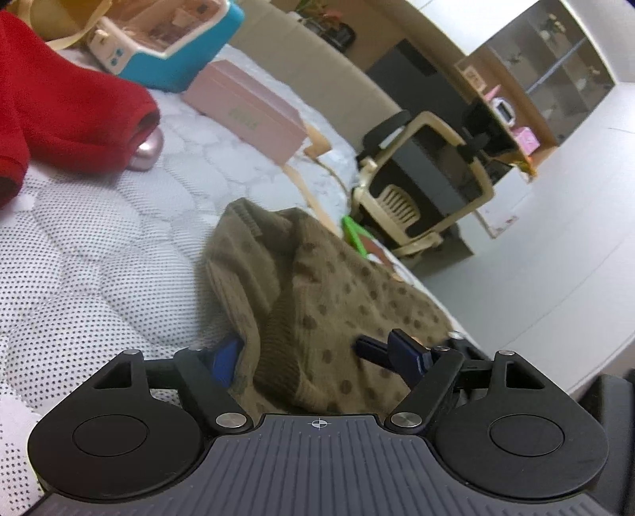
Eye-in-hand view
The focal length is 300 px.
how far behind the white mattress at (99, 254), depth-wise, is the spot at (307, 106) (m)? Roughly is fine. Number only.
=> 1.15
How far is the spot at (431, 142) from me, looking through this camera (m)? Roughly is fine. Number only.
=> 1.08
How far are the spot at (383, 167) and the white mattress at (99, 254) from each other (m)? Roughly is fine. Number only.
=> 1.22
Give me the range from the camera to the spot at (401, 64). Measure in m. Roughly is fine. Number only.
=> 1.53
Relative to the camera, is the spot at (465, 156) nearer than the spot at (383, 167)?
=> yes
